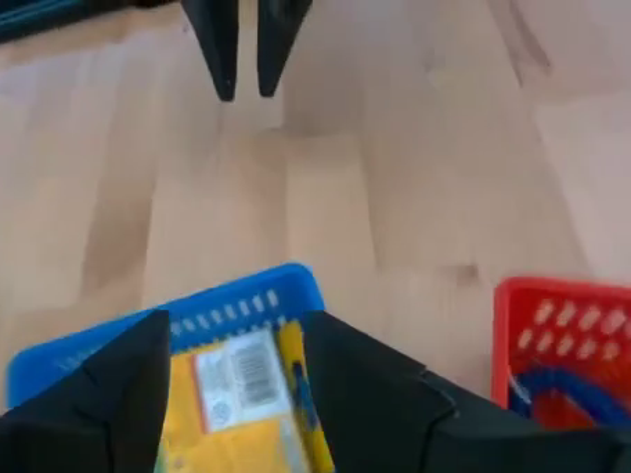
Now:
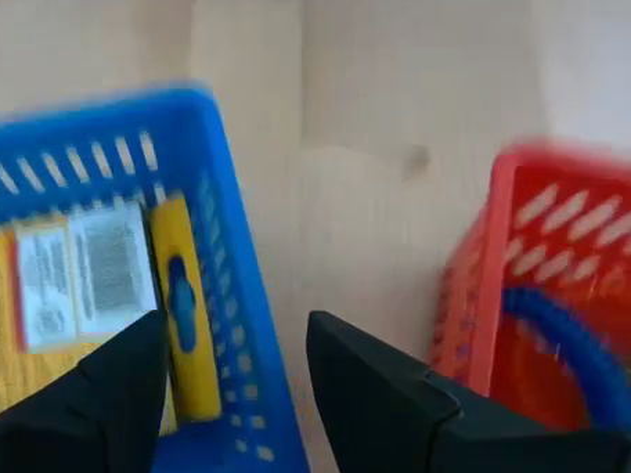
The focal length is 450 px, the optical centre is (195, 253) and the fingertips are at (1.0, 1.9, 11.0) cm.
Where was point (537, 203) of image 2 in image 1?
[542, 310]
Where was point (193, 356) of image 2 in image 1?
[315, 430]
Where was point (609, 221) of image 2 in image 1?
[601, 319]
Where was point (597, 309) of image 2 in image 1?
[605, 373]
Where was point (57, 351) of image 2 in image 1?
[226, 432]
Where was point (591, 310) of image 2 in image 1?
[600, 374]
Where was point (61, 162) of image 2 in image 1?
[219, 312]
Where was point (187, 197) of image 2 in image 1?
[298, 323]
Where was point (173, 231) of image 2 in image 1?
[293, 345]
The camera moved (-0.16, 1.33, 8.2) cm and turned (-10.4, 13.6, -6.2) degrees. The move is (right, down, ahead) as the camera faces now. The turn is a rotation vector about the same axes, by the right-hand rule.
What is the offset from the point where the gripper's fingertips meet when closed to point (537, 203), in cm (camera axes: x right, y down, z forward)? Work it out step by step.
In image 1: (542, 310)
Lens distortion: small
With the camera's turn undone = (542, 310) rotated by (10.4, -13.6, 6.2) degrees = (390, 252)
Disparity in x = 390 - 537 = -147 px
Pixels from centre = 390 - 195 = 195 px
Depth = (focal length · move right - pixels from centre · move ahead) / disparity = (450 · (-0.16) - 195 · 8.2) / (-147) = (-72 - 1599) / (-147) = -1671 / (-147) = 11.4 cm
Right of the camera = (x - centre x) · depth / focal length = (537 - 195) · 11.4 / 450 = 8.7 cm
Down from the camera = (y - centre y) · depth / focal length = (203 - 253) · 11.4 / 450 = -1.3 cm
Offset = (right, down, depth) - fingertips = (8.7, -1.3, 11.4) - (1.0, 1.9, 11.0) = (7.7, -3.2, 0.4) cm
Is that point where the fingertips would close? no
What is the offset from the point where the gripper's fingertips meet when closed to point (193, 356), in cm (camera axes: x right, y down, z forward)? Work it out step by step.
In image 1: (315, 430)
Lens distortion: small, but the parallax is too slight for a reliable depth
Depth ≈ 12.8 cm
Right of the camera = (x - centre x) · depth / focal length = (193 - 195) · 12.8 / 450 = -0.1 cm
Down from the camera = (y - centre y) · depth / focal length = (356 - 253) · 12.8 / 450 = 2.9 cm
Offset = (right, down, depth) - fingertips = (-0.1, 2.9, 12.8) - (1.0, 1.9, 11.0) = (-1.1, 1.0, 1.8) cm
Is that point where the fingertips would close? maybe
